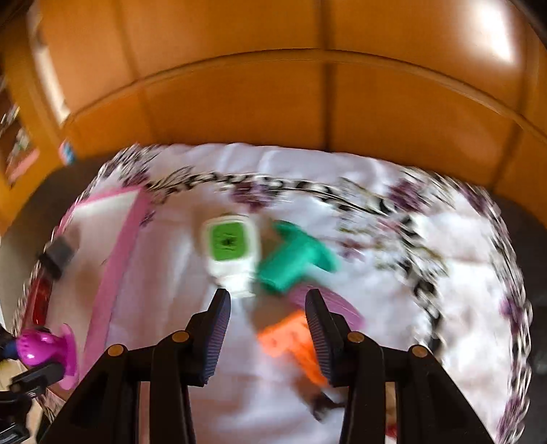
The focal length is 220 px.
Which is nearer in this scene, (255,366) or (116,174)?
(255,366)

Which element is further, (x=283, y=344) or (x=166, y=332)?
(x=166, y=332)

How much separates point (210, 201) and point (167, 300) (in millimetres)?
139

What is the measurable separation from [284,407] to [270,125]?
1.360ft

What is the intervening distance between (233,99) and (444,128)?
0.38 metres

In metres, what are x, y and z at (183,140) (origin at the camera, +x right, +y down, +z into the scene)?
(-0.202, -0.189, 0.457)

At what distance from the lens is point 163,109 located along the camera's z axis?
0.40 metres

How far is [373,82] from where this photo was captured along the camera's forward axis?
274 mm

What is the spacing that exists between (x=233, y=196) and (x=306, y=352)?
0.686ft

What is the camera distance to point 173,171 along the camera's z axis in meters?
0.34

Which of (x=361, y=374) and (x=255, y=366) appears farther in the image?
(x=255, y=366)

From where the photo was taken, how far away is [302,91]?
12.73 inches

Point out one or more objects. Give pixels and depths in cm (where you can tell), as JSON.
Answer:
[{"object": "purple disc", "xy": [330, 303]}, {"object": "orange block", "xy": [290, 336], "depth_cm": 14.6}]

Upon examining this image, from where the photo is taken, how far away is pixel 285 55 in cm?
28.1

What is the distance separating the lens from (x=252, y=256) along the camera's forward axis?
192 mm

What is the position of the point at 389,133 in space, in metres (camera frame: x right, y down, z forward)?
(0.202, -0.156, 0.330)

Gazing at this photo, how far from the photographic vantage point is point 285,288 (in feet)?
0.61

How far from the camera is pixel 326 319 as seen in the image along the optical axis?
8.7cm
